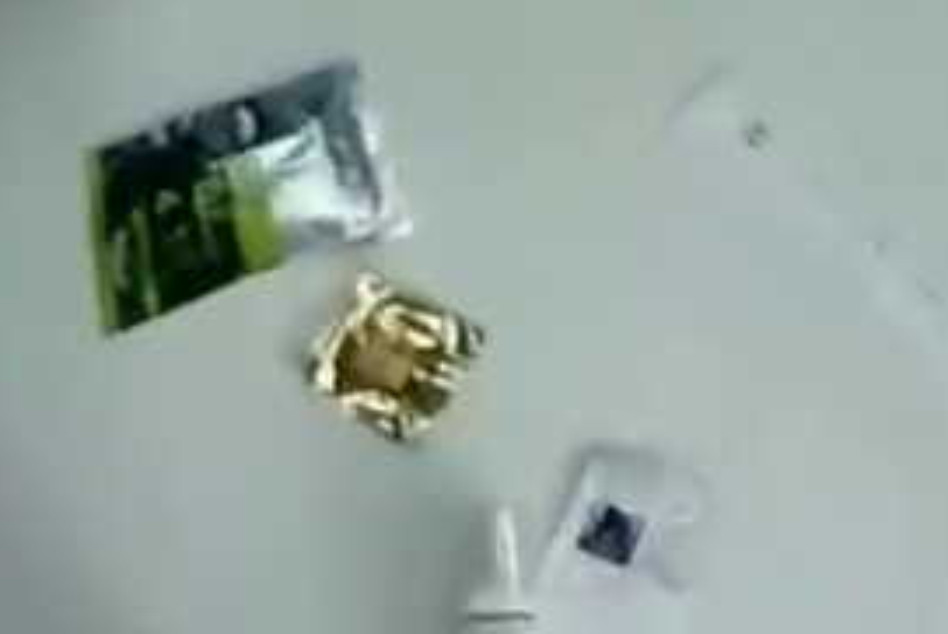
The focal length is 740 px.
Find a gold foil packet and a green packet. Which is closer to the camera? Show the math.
Gold foil packet: pixel (393, 355), depth ≈ 32.1 cm
Green packet: pixel (232, 187), depth ≈ 35.6 cm
Compare the depths: 32.1 < 35.6
Closer to the camera: gold foil packet
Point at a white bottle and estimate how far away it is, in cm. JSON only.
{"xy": [494, 618], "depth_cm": 28.3}
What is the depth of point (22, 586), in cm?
28.6
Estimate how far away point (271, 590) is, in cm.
28.8
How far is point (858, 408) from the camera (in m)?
0.31
